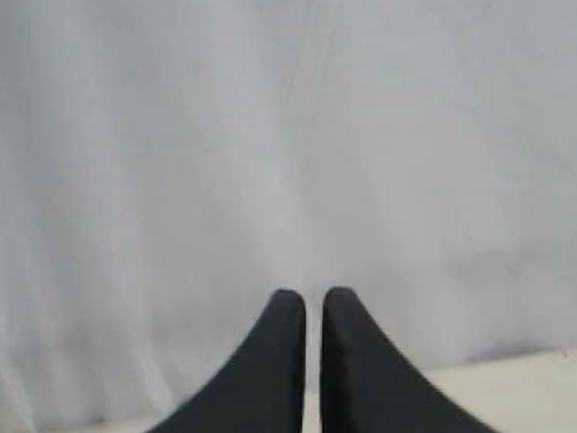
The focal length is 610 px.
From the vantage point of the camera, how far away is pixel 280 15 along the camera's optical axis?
1.796 feet

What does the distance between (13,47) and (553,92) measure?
0.503m

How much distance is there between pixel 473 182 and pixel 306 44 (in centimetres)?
21.5

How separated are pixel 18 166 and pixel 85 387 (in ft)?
0.766

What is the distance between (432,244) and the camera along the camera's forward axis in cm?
62.2

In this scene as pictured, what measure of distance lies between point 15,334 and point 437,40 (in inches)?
19.50

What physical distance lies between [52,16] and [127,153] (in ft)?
0.436

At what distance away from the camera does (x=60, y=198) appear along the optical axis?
574 millimetres

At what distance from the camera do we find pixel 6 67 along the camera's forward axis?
54.1cm

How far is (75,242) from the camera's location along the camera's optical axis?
0.587m

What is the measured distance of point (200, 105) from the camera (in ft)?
1.841

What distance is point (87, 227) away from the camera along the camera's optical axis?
58.3cm

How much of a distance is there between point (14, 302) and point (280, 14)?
37.3 cm

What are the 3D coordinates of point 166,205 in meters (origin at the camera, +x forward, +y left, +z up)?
(0.583, 0.116, 0.010)

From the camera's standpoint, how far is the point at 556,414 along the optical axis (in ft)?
1.809

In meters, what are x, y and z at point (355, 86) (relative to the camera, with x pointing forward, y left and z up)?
(0.572, -0.063, 0.123)

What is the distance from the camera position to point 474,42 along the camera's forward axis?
0.573 m

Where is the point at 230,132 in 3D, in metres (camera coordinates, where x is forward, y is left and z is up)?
(0.571, 0.054, 0.079)
